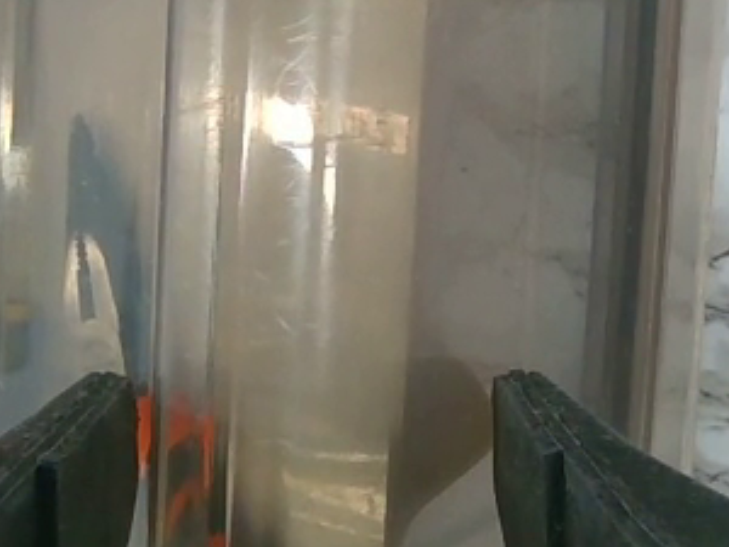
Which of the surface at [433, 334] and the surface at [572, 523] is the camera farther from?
The surface at [433, 334], it's more distant.
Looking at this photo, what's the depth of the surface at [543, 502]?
Somewhere near 10.9 cm.
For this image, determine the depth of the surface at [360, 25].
Estimated at 13.2 cm.
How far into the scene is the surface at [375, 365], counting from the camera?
Somewhere near 13.6 cm.
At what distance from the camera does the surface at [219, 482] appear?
14.1 cm or so.
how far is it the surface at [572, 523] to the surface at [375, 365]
About 4.7 cm apart.
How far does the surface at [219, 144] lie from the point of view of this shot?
Estimated at 14.0 cm.
